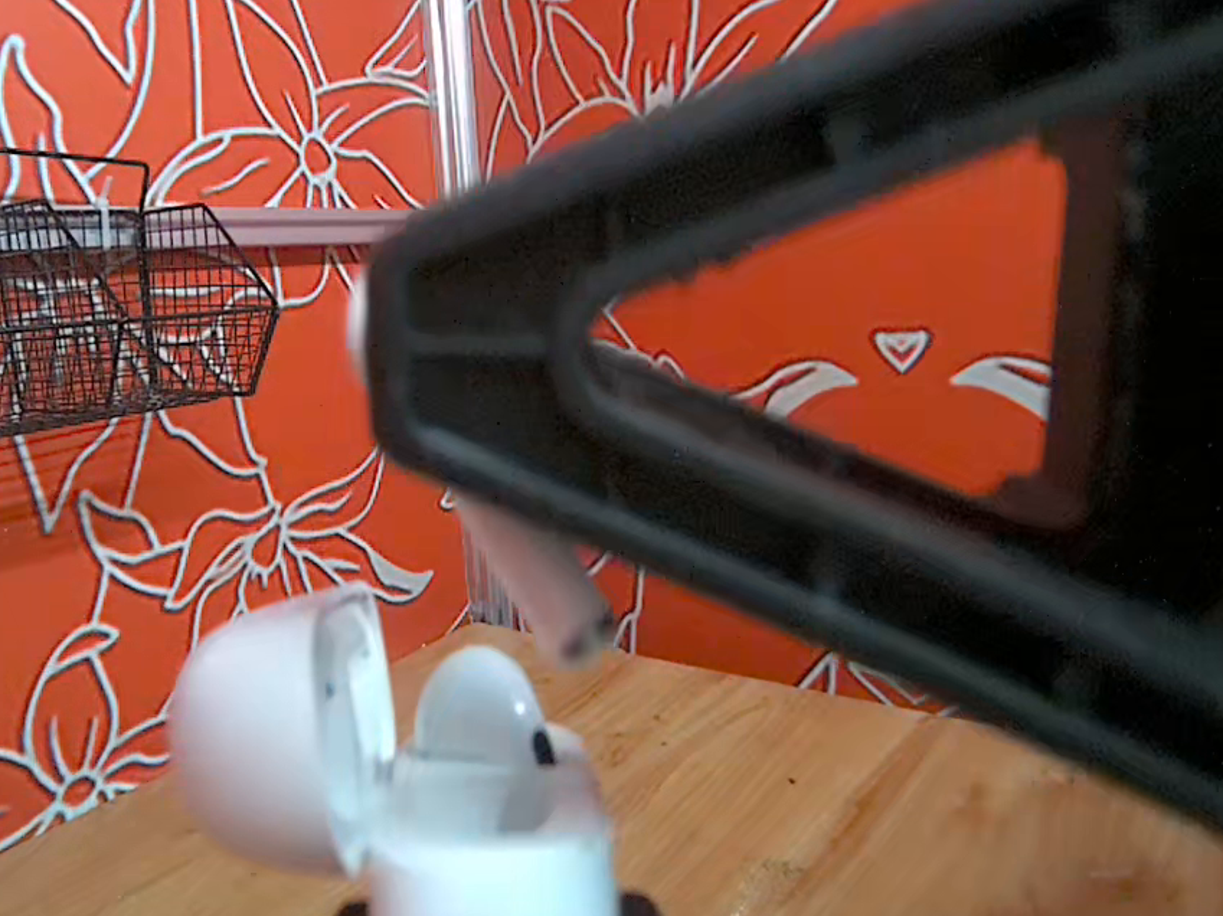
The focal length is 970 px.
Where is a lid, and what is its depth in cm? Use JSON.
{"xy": [285, 702], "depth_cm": 8.2}
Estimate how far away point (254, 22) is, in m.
0.841
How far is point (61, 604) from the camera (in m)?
0.715
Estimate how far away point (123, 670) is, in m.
0.752
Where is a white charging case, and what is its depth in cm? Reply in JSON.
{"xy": [468, 828], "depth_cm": 7.9}
